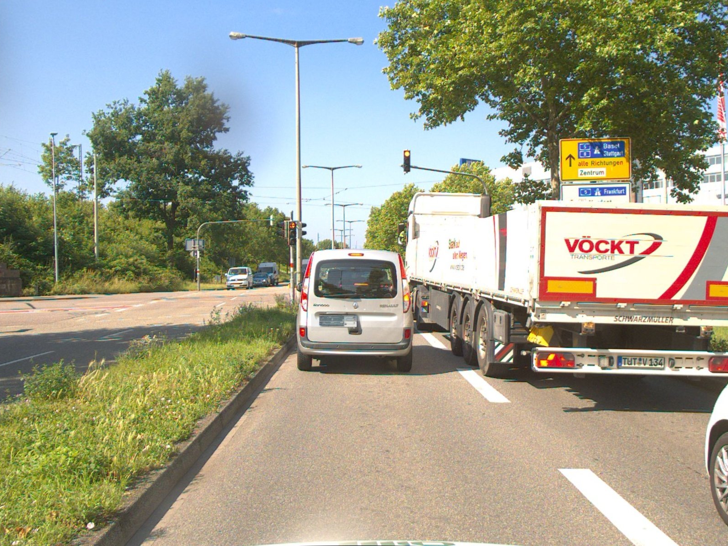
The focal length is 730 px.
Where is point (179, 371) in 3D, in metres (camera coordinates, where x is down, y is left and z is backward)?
(1.04, 2.04, -8.10)

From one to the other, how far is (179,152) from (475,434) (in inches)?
2987

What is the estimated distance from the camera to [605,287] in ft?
26.7

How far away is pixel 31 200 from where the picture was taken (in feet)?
203

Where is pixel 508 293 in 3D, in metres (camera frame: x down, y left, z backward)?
(0.24, -1.80, -9.21)

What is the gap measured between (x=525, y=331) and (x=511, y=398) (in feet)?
3.65

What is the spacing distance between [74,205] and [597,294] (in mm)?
73214

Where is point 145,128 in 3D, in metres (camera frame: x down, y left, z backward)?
(-14.30, 22.59, -75.82)

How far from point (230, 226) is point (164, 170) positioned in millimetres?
9166

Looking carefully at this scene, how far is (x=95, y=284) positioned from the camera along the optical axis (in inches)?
1986

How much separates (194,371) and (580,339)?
19.2ft

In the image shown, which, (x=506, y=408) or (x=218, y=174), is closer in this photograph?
(x=506, y=408)

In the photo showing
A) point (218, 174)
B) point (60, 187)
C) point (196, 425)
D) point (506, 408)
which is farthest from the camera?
point (218, 174)

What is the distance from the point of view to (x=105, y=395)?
7.27 meters

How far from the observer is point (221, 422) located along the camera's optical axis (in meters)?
6.77

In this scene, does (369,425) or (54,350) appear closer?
(369,425)

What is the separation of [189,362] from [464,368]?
4330mm

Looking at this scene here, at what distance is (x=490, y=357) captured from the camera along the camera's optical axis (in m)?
10.5

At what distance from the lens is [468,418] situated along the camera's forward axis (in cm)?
769

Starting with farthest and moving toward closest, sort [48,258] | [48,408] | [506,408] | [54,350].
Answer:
[48,258] > [54,350] > [506,408] > [48,408]

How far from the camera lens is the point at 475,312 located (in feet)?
38.5

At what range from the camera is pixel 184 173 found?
7532 cm

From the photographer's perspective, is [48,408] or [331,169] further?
[331,169]
